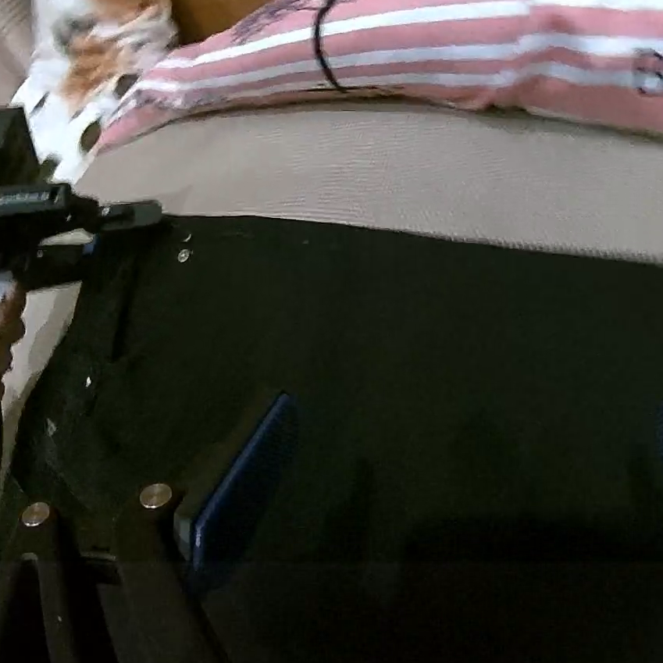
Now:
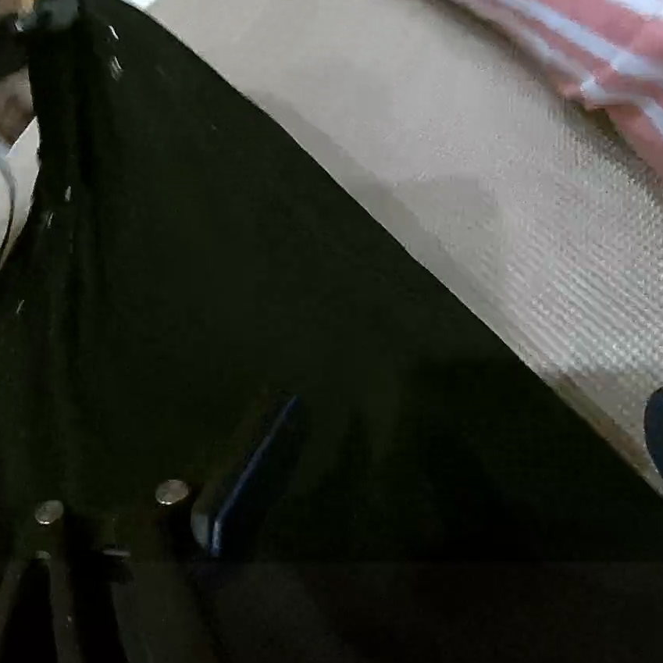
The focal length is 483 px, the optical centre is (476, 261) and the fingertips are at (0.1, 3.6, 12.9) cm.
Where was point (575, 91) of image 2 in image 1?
[486, 96]
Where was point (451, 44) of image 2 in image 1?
[365, 124]
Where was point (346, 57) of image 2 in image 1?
[284, 168]
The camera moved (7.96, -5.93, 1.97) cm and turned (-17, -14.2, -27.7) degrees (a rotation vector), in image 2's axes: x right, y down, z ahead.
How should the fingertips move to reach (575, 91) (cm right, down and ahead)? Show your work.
In image 1: (486, 96)
Lens distortion: small
Corrected for the turn = (486, 96) rotated by (17, 14.2, 27.7) degrees = (752, -36)
Shift in x = 752 - 575 = 177 px
Pixels from centre = 752 - 476 = 276 px
Depth = (focal length × move right - pixels from centre × move ahead) / shift = (483 × 7.96 - 276 × 1.97) / 177 = (3844.68 - 543.72) / 177 = 3300.96 / 177 = 18.6 cm
Right of the camera ≈ 4.0 cm
Down from the camera ≈ -7.0 cm
From the fingertips = (right, down, depth) - fingertips = (4.0, -7.0, 18.6) - (0.1, 3.6, 12.9) = (3.9, -10.6, 5.7) cm
If I closed now, would that point be between the fingertips? no
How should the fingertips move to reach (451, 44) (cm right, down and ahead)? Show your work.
In image 1: (365, 124)
Lens distortion: large, but it has little effect on this depth
Corrected for the turn = (365, 124) rotated by (17, 14.2, 27.7) degrees = (600, -57)
Shift in x = 600 - 451 = 149 px
Pixels from centre = 600 - 476 = 124 px
Depth = (focal length × move right - pixels from centre × move ahead) / shift = (483 × 7.96 - 124 × 1.97) / 149 = (3844.68 - 244.28) / 149 = 3600.4 / 149 = 24.2 cm
Right of the camera ≈ -1.3 cm
Down from the camera ≈ -11.7 cm
From the fingertips = (right, down, depth) - fingertips = (-1.3, -11.7, 24.2) - (0.1, 3.6, 12.9) = (-1.4, -15.3, 11.3) cm
If I closed now, would that point be between the fingertips? no
